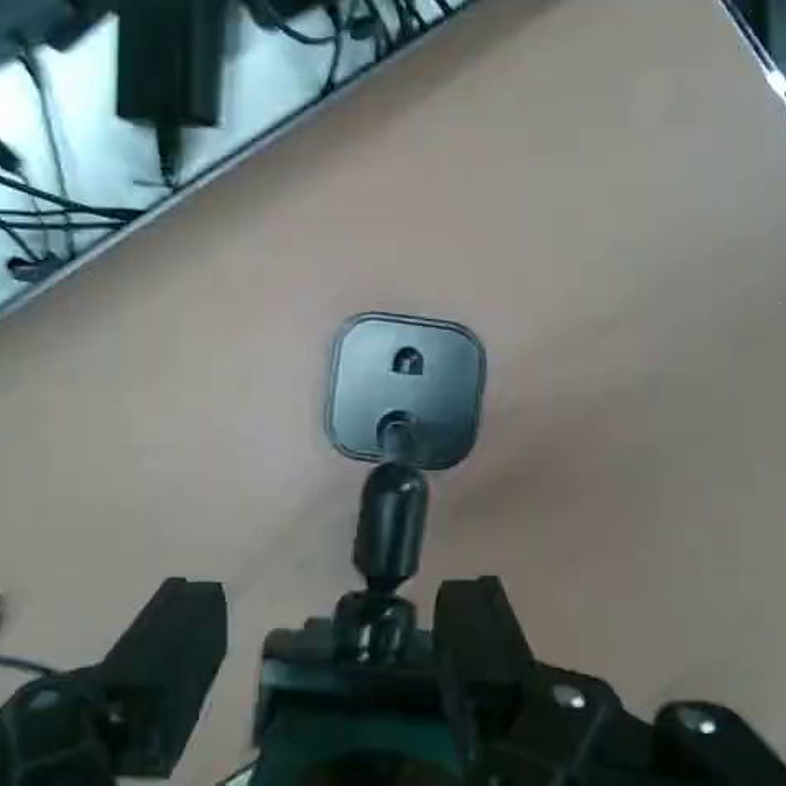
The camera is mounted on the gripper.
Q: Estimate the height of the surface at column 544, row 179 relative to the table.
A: Measured up from the table, the surface at column 544, row 179 is at 0.0 centimeters.
